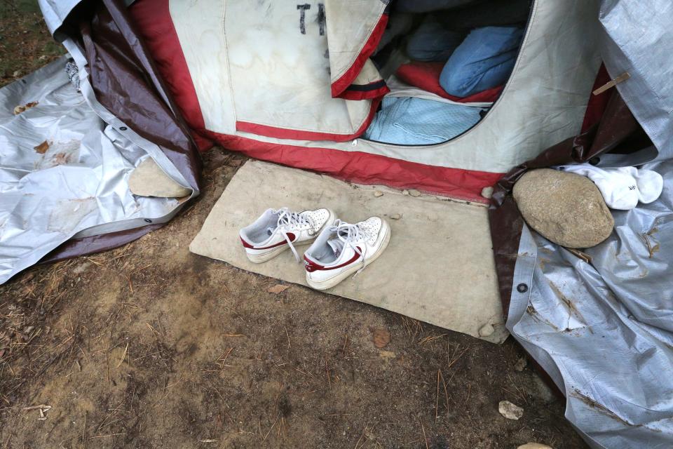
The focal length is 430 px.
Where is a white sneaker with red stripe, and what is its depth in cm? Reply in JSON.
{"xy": [282, 232], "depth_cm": 121.8}
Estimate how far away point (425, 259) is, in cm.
123.4
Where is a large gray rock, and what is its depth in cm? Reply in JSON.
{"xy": [563, 208], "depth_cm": 111.6}
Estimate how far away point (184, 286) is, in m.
1.228
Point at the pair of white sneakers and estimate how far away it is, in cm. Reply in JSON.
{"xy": [322, 238], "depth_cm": 119.6}
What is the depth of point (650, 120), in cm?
100.8
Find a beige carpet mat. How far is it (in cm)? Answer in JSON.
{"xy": [402, 273], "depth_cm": 121.1}
